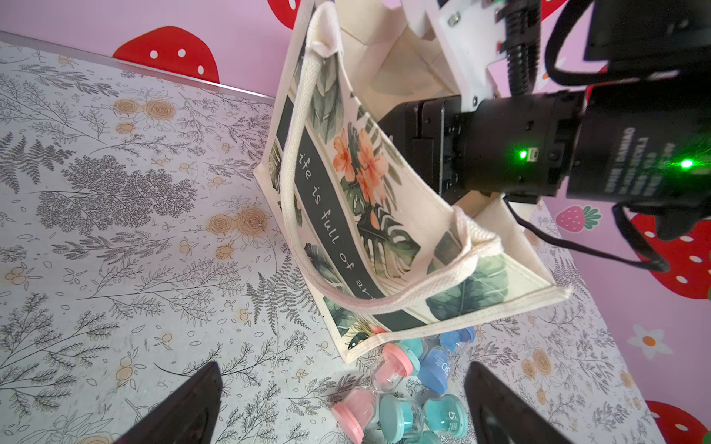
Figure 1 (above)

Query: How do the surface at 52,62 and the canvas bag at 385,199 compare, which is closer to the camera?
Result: The canvas bag at 385,199.
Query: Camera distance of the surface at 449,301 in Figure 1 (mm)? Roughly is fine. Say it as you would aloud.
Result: One hundred seventy-one millimetres.
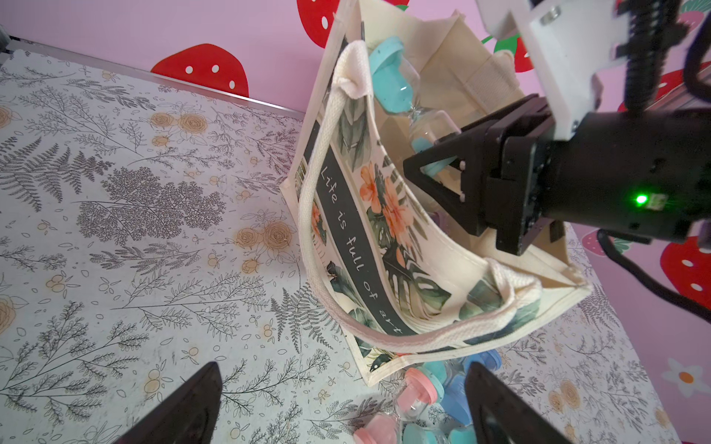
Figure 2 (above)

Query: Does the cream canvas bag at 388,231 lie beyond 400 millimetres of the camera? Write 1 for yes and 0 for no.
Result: 0
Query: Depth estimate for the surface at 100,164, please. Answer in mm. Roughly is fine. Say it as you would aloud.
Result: Three hundred twenty-three millimetres.
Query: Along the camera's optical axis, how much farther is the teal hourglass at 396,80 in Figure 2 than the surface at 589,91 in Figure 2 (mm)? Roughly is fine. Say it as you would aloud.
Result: Ninety-three millimetres.
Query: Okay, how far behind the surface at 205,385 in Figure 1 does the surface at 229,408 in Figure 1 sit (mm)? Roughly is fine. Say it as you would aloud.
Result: One hundred eighty millimetres.
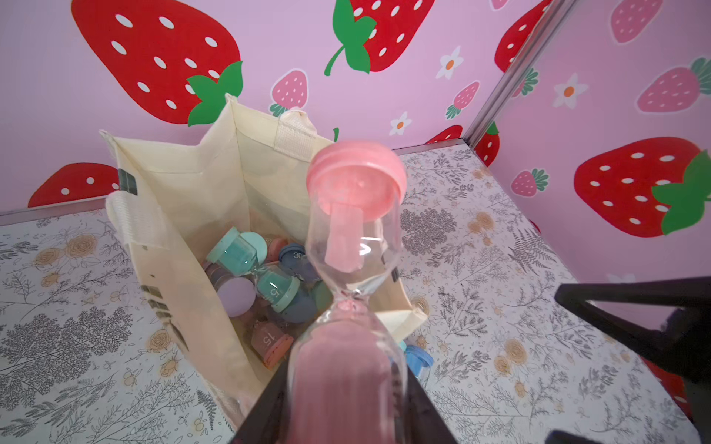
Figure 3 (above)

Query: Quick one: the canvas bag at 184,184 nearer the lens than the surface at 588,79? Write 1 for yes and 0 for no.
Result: 1
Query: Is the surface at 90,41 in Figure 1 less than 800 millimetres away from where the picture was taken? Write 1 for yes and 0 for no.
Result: 1
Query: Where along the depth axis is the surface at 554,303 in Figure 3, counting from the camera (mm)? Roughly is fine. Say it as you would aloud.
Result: Four hundred eighty-seven millimetres.
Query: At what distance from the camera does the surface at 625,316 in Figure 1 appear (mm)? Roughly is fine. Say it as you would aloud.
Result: Five hundred forty-eight millimetres.
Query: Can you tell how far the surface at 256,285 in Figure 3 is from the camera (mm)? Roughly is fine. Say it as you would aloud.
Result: Two hundred eighty-nine millimetres.
